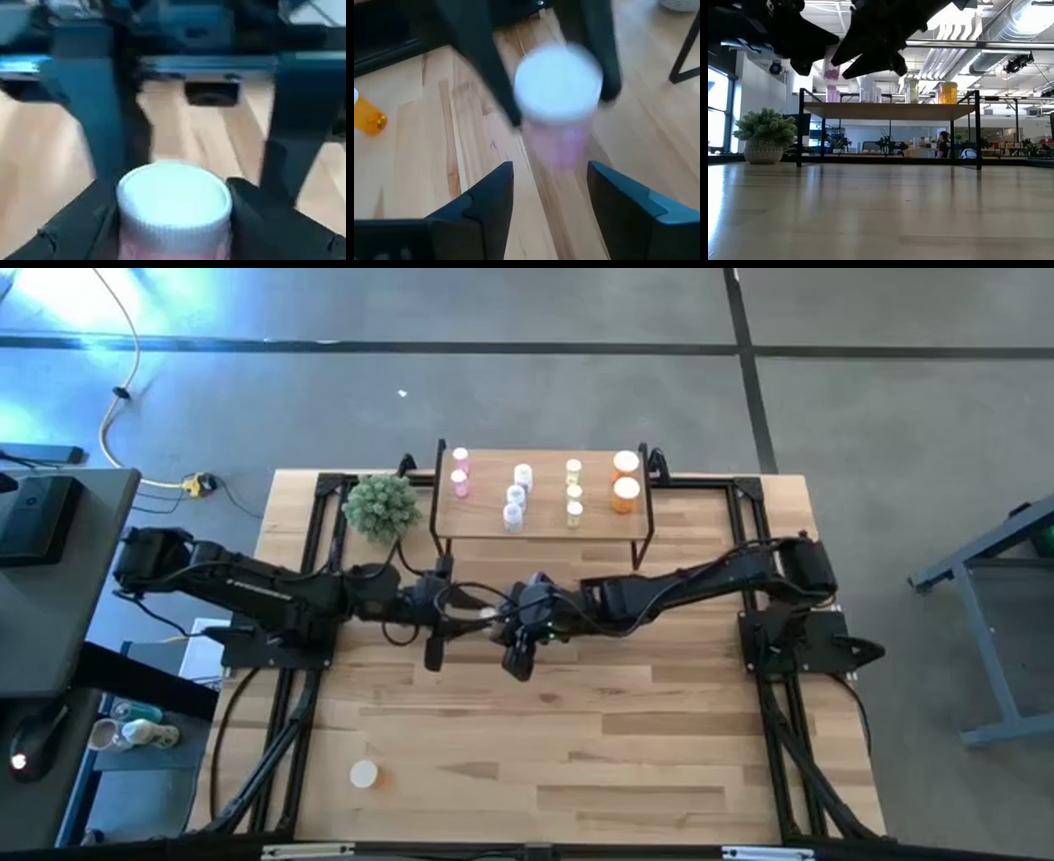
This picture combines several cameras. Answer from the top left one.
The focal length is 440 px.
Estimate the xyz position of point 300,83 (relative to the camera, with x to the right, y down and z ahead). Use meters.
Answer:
(0.044, -0.016, 0.157)

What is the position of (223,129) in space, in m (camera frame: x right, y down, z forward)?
(0.058, -0.001, 0.524)

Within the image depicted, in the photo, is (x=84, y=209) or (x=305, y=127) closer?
(x=84, y=209)

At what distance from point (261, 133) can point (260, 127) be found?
0.011 meters

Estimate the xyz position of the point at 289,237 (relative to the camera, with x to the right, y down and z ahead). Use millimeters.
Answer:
(19, 18, 76)

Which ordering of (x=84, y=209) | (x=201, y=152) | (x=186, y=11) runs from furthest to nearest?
(x=201, y=152), (x=186, y=11), (x=84, y=209)

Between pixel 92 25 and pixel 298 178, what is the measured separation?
0.324 feet

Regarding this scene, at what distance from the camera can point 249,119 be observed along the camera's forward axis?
55.0 centimetres

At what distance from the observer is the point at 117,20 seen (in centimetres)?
16.8

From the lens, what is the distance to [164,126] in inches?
20.26

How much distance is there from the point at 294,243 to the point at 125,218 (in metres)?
0.037

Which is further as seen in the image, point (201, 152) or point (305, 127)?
point (201, 152)

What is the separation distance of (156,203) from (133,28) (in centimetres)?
9.0

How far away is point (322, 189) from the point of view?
44.7 centimetres

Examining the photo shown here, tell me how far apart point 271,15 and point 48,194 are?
29.0 centimetres

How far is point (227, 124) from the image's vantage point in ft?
1.763

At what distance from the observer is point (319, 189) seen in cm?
44.7

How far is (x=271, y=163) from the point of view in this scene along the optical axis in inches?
6.78

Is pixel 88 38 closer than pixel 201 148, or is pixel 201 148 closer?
pixel 88 38

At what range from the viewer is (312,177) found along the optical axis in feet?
1.519

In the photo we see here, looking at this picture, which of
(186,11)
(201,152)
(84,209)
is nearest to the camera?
(84,209)

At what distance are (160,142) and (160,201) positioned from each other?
387 mm

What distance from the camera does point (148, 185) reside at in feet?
0.340
